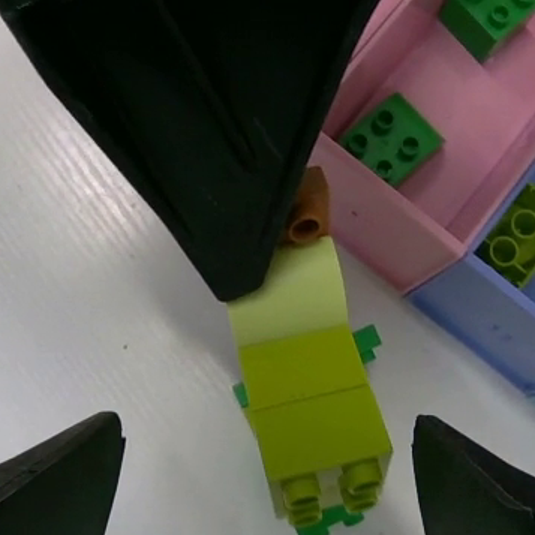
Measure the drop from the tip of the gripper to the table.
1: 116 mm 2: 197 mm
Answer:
1: 116 mm
